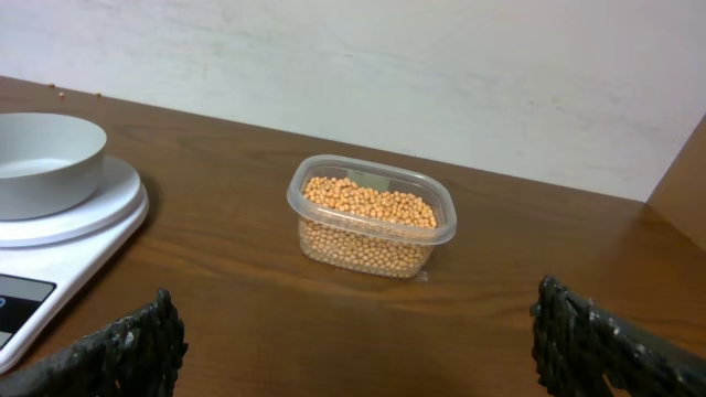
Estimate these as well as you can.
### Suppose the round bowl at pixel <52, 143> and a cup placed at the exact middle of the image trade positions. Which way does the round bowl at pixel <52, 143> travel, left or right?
right

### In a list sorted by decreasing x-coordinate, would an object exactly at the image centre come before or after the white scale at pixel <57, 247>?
before

